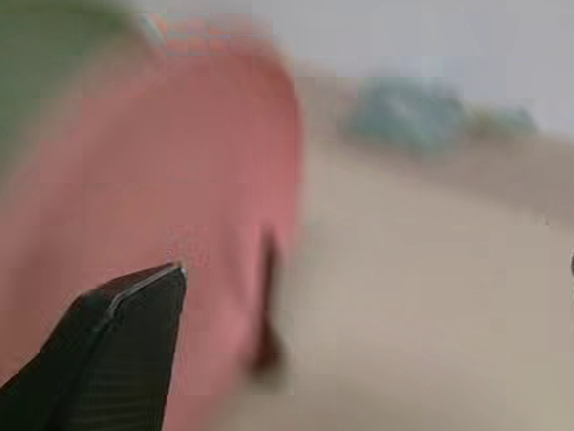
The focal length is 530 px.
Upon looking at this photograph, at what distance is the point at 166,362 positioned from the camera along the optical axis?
0.094 m

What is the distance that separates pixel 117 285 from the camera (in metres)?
0.086

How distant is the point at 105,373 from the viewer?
68mm

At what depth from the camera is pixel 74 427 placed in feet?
0.200

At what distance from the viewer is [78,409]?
2.43 inches

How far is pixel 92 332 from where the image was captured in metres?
0.069

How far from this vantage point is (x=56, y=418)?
2.31 inches

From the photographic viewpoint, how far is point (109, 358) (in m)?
0.069

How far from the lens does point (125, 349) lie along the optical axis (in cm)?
7.4
